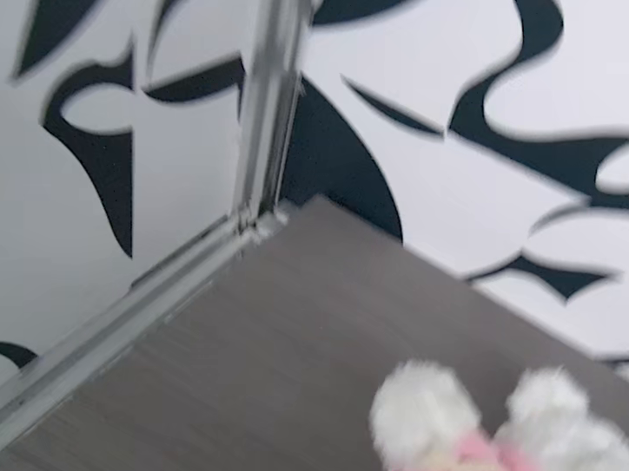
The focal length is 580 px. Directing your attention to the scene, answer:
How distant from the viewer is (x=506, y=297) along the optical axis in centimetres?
53.7

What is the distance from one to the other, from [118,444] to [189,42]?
272 mm

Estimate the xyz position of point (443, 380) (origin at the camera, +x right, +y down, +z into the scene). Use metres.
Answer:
(0.062, 0.065, 0.267)

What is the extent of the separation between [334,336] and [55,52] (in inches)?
9.59

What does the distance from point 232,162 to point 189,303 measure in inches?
6.82

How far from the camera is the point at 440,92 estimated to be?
49.3cm

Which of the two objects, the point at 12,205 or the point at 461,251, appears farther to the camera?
the point at 461,251

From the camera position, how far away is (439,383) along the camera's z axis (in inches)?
10.40

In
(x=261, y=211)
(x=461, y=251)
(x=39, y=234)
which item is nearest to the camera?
(x=39, y=234)

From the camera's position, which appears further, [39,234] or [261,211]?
[261,211]

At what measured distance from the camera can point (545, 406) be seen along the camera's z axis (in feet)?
1.040

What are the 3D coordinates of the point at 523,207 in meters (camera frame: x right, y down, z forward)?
(0.188, -0.024, 0.497)

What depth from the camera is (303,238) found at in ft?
1.784

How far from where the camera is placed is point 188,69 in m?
0.491

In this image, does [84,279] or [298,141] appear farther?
[298,141]

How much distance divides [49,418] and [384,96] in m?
0.334

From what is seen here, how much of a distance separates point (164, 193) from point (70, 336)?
126 mm

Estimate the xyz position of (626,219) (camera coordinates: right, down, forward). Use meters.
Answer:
(0.267, -0.015, 0.455)

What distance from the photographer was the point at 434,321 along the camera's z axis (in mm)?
493

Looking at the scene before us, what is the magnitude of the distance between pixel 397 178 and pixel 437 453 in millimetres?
322

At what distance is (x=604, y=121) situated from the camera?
43.8 centimetres

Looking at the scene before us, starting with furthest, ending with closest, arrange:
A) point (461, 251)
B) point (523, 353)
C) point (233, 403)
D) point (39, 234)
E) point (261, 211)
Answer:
1. point (261, 211)
2. point (461, 251)
3. point (523, 353)
4. point (39, 234)
5. point (233, 403)

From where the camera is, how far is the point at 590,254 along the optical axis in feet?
1.584
